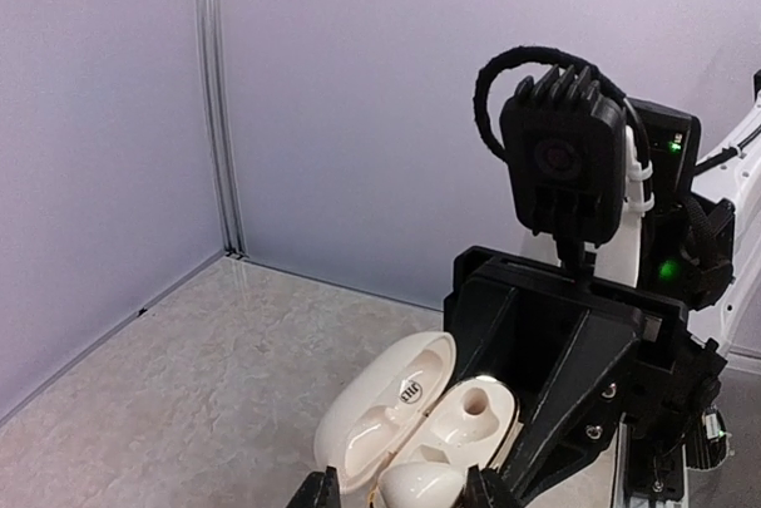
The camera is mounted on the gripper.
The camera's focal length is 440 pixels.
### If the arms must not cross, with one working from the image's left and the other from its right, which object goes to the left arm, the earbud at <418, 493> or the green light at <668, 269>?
the earbud

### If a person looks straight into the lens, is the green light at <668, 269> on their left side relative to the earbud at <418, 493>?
yes

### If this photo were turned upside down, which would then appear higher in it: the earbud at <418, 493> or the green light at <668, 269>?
the earbud

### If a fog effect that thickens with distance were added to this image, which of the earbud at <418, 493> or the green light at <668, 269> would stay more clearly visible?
the earbud

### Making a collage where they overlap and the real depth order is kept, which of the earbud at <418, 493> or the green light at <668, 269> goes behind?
the green light

